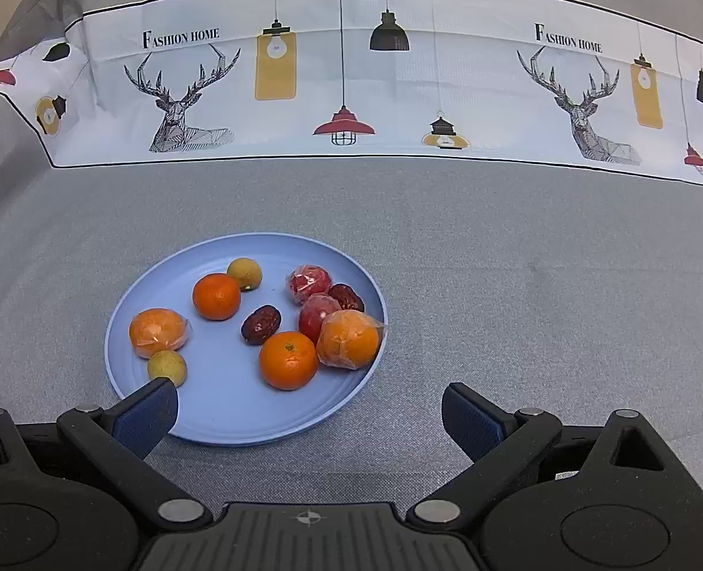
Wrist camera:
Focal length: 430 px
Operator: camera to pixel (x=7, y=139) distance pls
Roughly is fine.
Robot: 42 cm.
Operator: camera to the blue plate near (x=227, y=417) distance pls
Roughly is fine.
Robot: 26 cm.
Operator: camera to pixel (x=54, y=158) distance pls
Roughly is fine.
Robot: 52 cm.
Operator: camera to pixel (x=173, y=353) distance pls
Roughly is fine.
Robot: 27 cm.
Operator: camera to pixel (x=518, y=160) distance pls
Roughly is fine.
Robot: 54 cm.
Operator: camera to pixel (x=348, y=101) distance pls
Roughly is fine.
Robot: 59 cm.
